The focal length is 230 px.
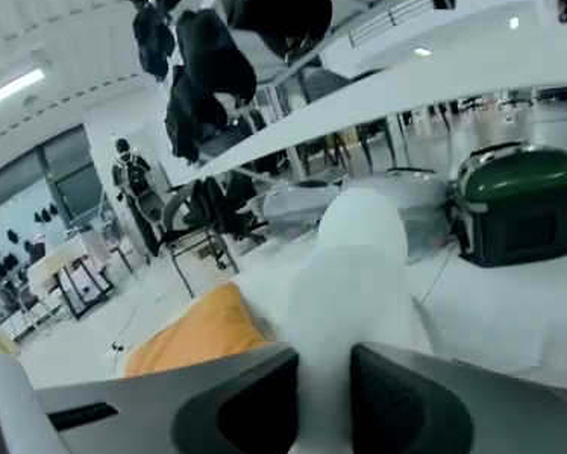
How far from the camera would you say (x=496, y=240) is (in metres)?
0.380

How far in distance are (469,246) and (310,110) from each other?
500 millimetres

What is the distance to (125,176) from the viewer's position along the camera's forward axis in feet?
8.940

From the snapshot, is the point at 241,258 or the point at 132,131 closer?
the point at 241,258

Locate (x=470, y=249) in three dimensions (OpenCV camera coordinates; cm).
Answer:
(46.3, 5.9, 45.2)

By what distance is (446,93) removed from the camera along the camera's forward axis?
0.186m

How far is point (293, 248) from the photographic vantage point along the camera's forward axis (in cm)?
109.0

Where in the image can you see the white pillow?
[360,272]

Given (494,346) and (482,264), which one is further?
(482,264)

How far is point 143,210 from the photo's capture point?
284.1 centimetres

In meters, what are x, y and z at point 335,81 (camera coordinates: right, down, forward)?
(0.342, -1.055, 1.457)

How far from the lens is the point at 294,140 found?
42.2 centimetres

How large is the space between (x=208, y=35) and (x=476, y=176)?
66.0 centimetres

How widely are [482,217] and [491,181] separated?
8.4 cm

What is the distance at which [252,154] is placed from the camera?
57.2cm

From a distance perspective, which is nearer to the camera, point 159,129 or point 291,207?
point 291,207

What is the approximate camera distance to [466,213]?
43.7 cm

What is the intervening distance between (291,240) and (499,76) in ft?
3.387

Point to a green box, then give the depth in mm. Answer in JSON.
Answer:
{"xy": [520, 204], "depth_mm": 321}
